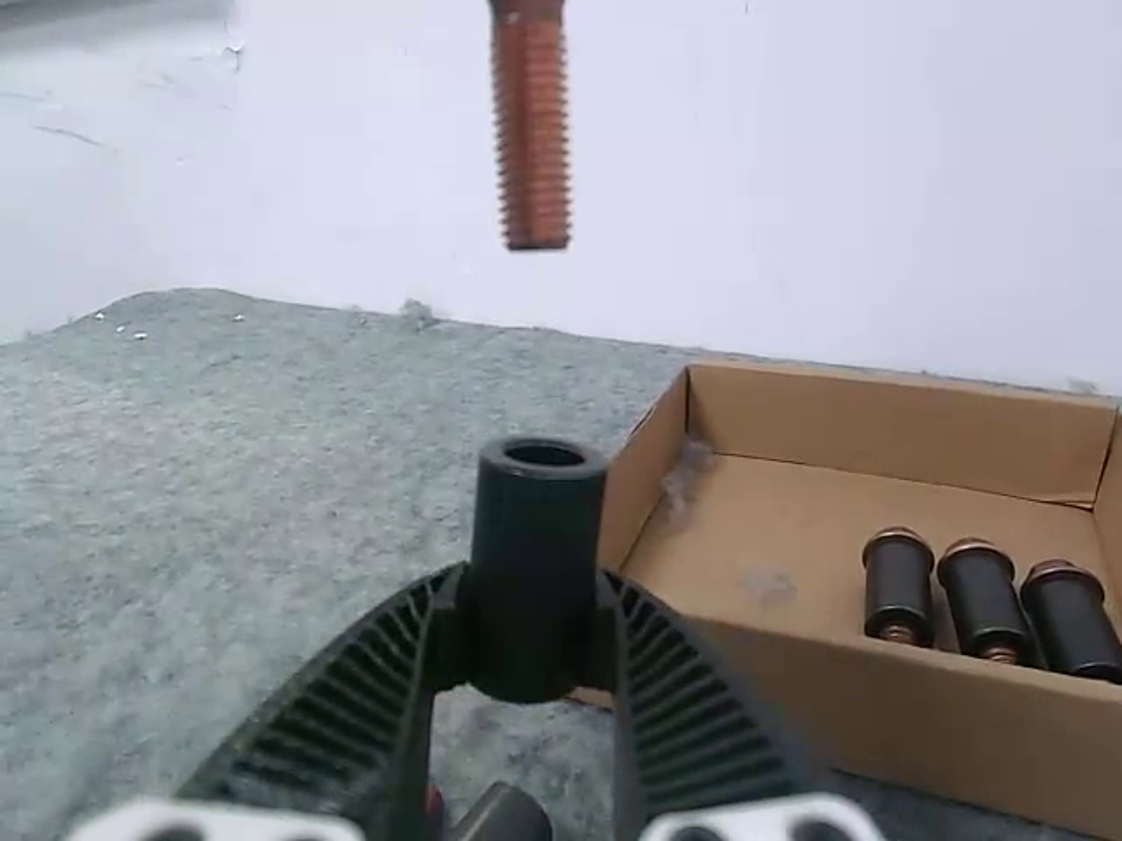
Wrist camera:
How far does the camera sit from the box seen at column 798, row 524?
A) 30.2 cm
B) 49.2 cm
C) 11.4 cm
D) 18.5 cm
A
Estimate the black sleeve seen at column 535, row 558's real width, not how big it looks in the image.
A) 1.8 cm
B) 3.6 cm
A
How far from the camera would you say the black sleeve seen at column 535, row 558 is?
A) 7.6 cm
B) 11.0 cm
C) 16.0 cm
B
